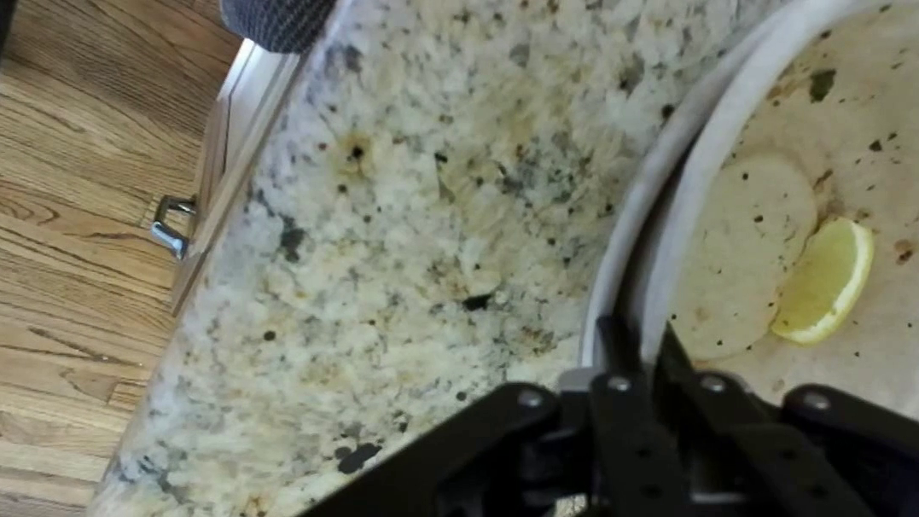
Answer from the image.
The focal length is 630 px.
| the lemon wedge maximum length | 5.4 centimeters. |
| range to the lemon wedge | 25.8 centimeters. |
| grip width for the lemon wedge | 2.8 centimeters. |
